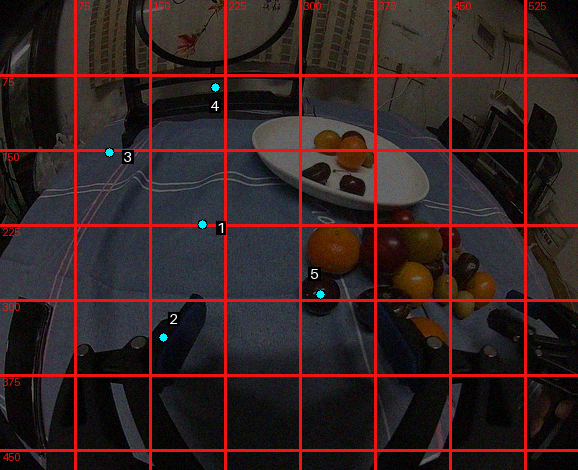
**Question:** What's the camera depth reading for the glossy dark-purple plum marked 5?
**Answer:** Approx. 142 millimetres.

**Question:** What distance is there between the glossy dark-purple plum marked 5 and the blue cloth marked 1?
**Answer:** Approx. 124 millimetres.

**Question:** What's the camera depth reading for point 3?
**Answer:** Approx. 284 millimetres.

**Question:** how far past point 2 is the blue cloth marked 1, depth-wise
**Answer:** Approx. 125 millimetres.

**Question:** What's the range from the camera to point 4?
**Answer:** Approx. 867 millimetres.

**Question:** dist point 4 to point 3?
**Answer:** Approx. 823 millimetres.

